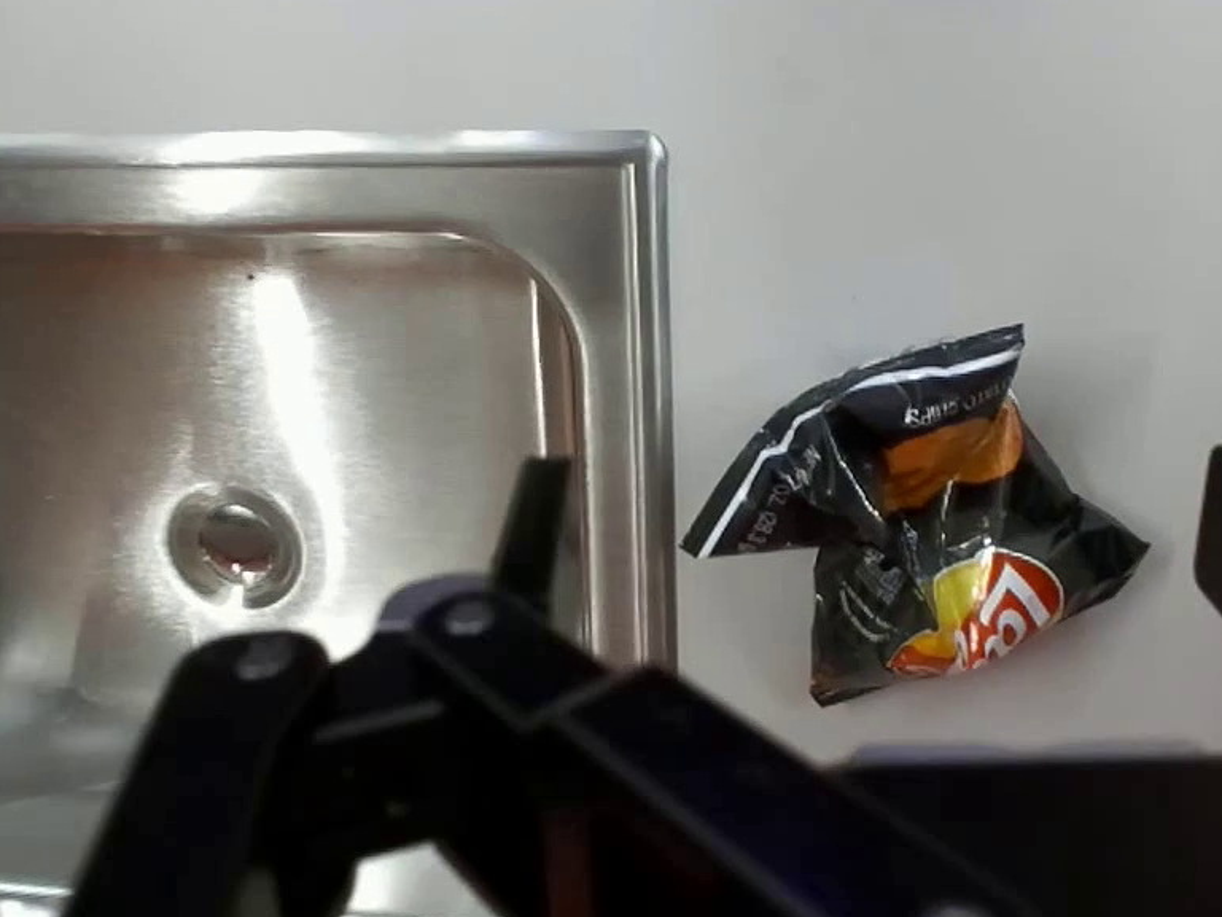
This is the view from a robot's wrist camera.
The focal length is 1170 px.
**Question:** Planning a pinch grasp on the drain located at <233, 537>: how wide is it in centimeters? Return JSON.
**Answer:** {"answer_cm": 6.6}

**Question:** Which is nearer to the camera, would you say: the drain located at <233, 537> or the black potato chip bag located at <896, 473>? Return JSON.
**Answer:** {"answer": "black potato chip bag"}

